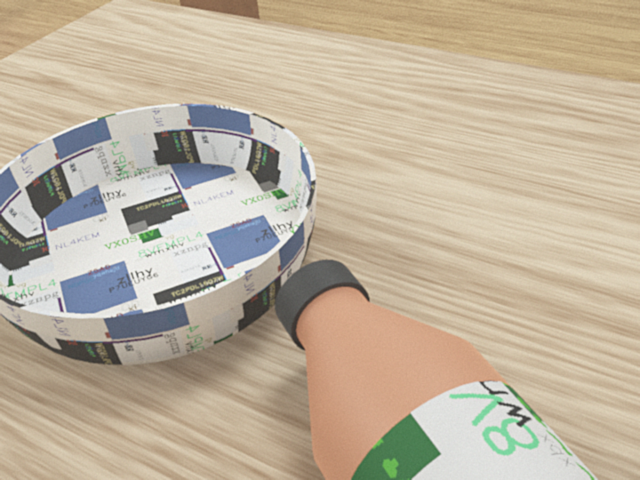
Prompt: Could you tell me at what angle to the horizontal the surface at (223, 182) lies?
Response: Approximately 0 deg

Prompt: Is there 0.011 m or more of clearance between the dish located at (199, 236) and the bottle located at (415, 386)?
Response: Yes

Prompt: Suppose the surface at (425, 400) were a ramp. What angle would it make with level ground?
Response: Approximately 10 deg

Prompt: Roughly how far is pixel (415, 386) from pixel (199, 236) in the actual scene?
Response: Approximately 0.162 m

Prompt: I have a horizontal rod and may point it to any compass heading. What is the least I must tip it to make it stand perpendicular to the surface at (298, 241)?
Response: Approximately 4 deg

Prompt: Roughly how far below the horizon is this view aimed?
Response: Approximately 40 deg

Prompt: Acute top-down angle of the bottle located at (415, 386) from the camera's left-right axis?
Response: Approximately 63 deg

